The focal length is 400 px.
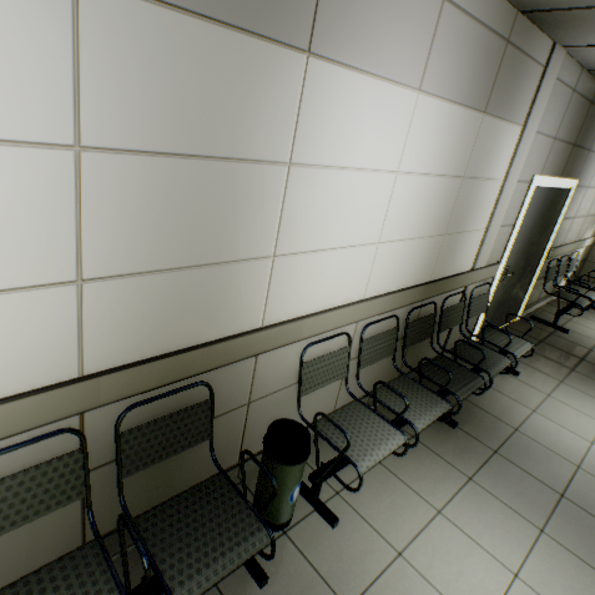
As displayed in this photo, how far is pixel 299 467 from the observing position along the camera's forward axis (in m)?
2.34

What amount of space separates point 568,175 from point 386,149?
426 centimetres

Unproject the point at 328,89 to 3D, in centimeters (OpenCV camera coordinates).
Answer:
(15, -105, 195)

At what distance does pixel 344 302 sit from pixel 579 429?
2.97 metres

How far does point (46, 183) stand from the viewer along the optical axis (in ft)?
4.15

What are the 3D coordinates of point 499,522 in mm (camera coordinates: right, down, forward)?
(1372, 1528, 2944)

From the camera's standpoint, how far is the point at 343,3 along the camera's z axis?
1.80 meters

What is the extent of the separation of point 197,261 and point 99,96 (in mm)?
788

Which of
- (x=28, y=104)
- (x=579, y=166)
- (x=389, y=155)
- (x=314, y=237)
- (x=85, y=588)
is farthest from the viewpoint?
(x=579, y=166)

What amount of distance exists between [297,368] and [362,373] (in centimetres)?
95

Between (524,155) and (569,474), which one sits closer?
(569,474)

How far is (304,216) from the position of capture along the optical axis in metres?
2.22

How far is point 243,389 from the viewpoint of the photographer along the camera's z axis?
2.49 meters

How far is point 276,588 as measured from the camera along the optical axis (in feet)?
7.31

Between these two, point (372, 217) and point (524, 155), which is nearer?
point (372, 217)

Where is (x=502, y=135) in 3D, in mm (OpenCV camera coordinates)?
(1779, -1434, 3551)

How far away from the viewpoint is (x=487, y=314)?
5.39 metres

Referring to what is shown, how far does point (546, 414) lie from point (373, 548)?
2.69 metres

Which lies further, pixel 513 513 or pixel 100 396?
pixel 513 513

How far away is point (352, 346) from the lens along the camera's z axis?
3.23m

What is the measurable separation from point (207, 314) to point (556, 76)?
4091mm

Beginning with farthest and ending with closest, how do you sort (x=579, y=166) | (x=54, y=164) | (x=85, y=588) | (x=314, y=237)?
(x=579, y=166)
(x=314, y=237)
(x=85, y=588)
(x=54, y=164)

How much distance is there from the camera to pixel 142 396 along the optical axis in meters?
1.94
